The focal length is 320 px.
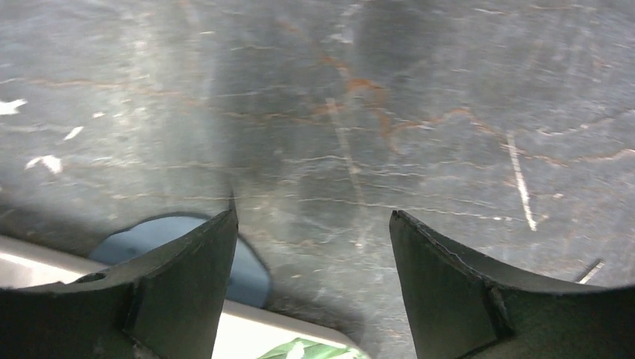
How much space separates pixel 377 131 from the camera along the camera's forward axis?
0.143 m

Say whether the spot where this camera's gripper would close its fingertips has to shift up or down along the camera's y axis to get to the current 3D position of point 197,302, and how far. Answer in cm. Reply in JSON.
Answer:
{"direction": "down", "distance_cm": 2.1}

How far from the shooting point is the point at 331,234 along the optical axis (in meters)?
0.166

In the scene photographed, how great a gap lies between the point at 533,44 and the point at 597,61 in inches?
1.37

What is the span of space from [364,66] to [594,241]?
185 millimetres

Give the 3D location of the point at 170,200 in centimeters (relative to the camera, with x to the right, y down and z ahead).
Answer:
(-6.6, 0.9, 14.6)

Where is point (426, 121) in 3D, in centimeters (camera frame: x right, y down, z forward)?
(4.9, -2.6, 14.4)

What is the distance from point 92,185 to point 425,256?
0.136 meters

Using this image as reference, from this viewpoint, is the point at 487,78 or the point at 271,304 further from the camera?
the point at 271,304

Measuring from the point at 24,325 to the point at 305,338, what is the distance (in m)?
0.155

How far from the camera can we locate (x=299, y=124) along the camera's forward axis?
0.450 ft

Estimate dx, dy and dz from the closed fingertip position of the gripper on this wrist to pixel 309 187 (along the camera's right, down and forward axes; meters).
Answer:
(-0.001, -0.014, 0.002)

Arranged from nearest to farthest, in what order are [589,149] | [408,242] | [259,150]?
1. [408,242]
2. [259,150]
3. [589,149]

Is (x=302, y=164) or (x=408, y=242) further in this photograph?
(x=302, y=164)

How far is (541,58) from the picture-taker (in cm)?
13.8

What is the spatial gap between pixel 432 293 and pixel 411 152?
0.073m

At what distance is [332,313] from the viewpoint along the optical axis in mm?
195

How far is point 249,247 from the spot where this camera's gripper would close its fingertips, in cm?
3.9

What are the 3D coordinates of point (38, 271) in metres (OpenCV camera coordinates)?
(-0.127, 0.041, 0.146)

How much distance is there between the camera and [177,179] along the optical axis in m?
0.141

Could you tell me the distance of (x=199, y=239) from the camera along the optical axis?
10.5 centimetres

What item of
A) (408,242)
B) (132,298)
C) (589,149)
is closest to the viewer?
(132,298)

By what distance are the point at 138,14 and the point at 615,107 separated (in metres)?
0.210

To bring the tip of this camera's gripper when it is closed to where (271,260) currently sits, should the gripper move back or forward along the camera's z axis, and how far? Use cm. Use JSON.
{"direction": "forward", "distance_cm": 2.0}

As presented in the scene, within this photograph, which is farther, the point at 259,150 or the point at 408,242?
the point at 259,150

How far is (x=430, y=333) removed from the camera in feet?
0.317

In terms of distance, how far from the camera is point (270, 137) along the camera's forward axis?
13.8 centimetres
